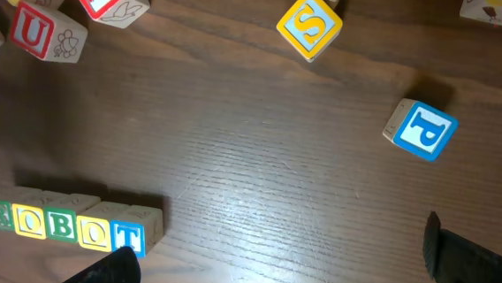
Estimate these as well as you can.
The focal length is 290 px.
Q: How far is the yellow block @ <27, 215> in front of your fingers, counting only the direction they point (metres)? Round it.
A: 0.12 metres.
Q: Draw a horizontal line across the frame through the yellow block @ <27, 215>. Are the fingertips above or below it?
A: Below.
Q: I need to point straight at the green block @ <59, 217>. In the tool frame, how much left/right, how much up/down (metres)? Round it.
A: Left by 0.18 metres, then down by 0.07 metres.
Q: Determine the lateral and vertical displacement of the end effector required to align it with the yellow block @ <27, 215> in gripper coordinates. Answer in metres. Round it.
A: Left by 0.21 metres, then down by 0.07 metres.
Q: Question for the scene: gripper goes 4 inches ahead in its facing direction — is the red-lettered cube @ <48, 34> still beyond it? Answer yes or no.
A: Yes.
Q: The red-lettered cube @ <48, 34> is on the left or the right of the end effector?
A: Left.
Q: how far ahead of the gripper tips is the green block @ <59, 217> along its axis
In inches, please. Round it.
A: 5 inches.
